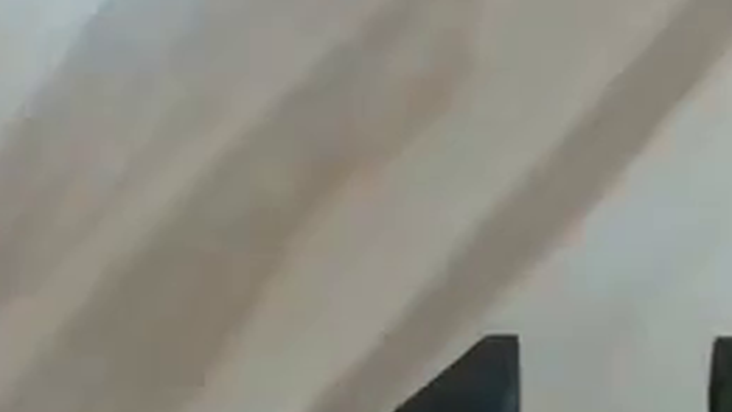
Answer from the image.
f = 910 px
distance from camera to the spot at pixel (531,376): 20 cm
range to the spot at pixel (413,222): 19 cm
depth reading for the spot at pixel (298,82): 19 cm
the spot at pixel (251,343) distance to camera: 19 cm
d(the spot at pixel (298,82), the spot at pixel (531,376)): 8 cm
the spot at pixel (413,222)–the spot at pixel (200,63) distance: 5 cm
